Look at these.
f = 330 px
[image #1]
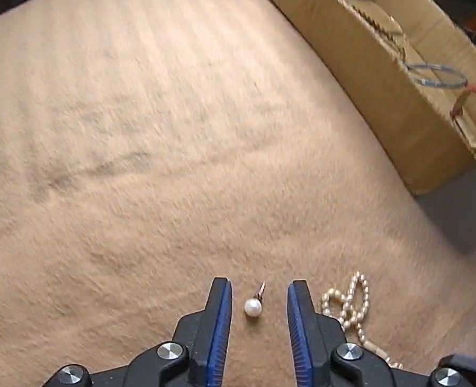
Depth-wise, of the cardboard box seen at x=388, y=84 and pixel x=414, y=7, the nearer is the cardboard box seen at x=388, y=84.
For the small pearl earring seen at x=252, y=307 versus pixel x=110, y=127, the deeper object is pixel x=110, y=127.
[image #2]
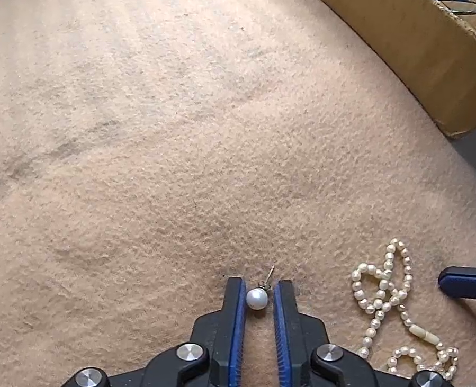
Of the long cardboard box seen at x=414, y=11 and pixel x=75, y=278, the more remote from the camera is the long cardboard box seen at x=414, y=11.
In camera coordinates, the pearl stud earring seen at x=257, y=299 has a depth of 117mm.
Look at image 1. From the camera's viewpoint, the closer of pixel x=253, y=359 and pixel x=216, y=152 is pixel x=253, y=359.
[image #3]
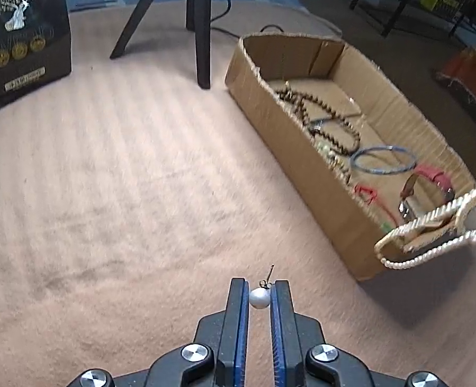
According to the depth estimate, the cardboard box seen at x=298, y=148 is 257mm from the camera.
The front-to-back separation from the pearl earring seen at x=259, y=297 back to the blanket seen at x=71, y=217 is 104mm.
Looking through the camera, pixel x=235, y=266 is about 235mm away.
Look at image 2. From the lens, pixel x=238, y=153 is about 143mm away.
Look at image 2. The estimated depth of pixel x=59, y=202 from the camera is 125mm.
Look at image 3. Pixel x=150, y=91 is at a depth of 325mm.
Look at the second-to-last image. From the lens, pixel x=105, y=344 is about 106mm away.
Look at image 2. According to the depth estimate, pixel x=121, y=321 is 111mm from the camera.
